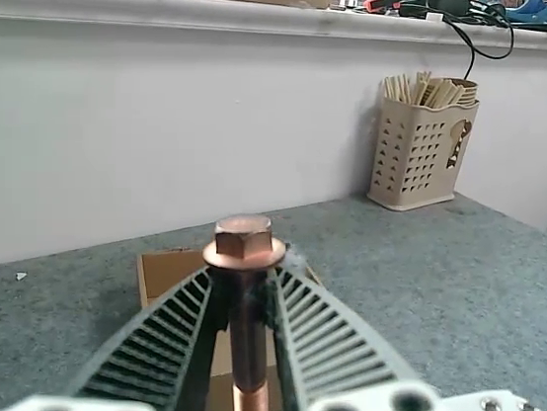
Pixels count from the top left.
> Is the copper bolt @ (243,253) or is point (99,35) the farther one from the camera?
point (99,35)
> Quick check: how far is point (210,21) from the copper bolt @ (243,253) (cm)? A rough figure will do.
about 40 centimetres
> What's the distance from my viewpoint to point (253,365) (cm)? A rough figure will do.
about 13 centimetres
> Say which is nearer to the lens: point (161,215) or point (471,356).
point (471,356)
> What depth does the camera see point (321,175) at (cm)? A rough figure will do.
about 65 centimetres
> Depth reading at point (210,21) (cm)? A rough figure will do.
about 45 centimetres
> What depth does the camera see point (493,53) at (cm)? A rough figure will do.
about 75 centimetres
